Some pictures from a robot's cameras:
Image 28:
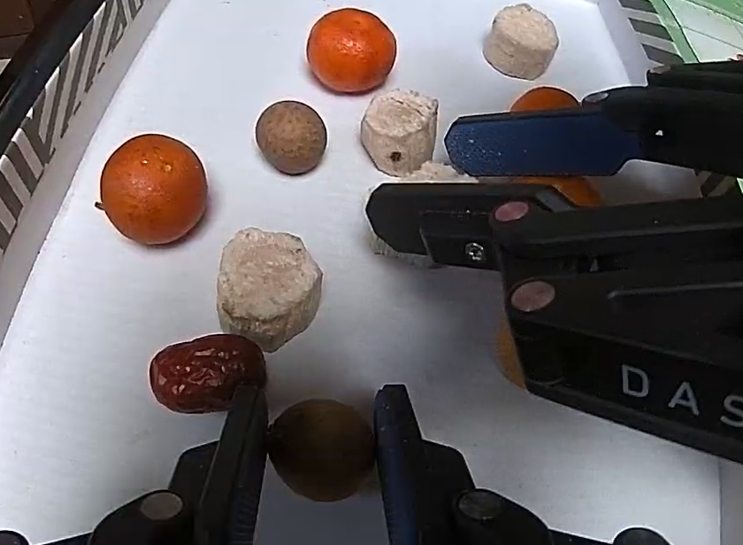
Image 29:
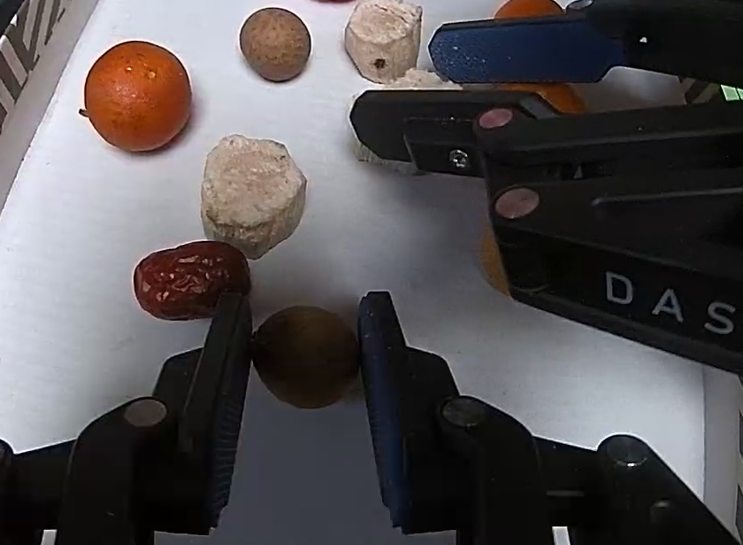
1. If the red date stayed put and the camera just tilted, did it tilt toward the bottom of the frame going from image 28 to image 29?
Yes
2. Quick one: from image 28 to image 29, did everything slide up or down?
Up
